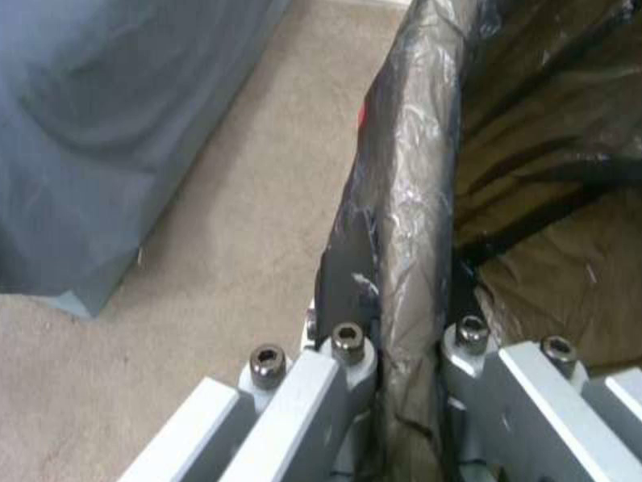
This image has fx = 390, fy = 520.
Input: Quick sanity check: the surface at 68,295 more than 20 centimetres out from the camera? True or false?
Output: true
Input: How far is the surface at 31,205 from where the picture was taken? I need it in cm.
Output: 39.7
Input: Is it more than 40 centimetres from the camera to the surface at 280,161? True or false?
Output: true
Input: From where this photo was taken, how far away is the surface at 105,451? I need it in cm.
Output: 49.6
